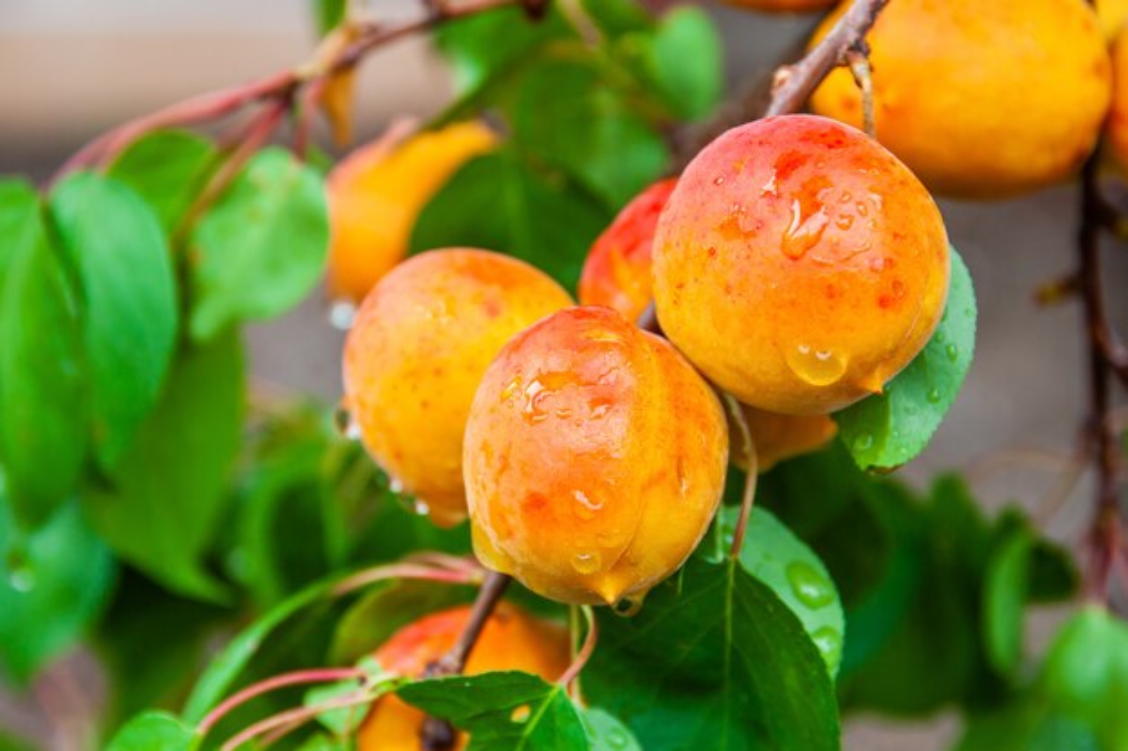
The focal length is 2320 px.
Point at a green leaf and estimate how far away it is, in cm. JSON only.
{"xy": [119, 303], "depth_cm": 50.7}
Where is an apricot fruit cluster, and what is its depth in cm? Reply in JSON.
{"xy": [626, 397], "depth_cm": 35.5}
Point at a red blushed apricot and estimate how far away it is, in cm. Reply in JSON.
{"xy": [799, 263], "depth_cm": 35.0}
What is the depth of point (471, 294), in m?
0.40
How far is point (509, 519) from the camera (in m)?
0.36
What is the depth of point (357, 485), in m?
0.60
